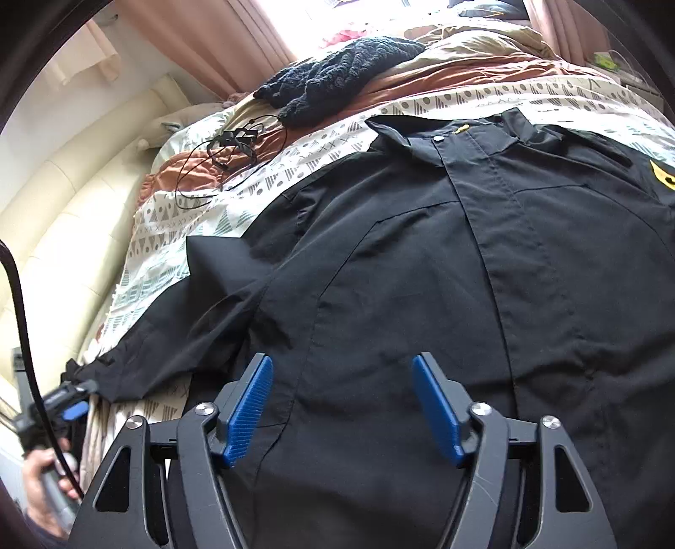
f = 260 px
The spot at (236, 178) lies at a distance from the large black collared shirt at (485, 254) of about 0.61 metres.
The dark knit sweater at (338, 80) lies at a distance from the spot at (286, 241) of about 0.47 metres.
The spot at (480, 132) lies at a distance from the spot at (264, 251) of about 0.32 metres.
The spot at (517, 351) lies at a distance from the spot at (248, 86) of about 1.54 metres.
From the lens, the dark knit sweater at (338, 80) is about 0.47 metres away.
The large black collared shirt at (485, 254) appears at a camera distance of 0.17 metres.
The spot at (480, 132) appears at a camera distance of 0.26 metres.
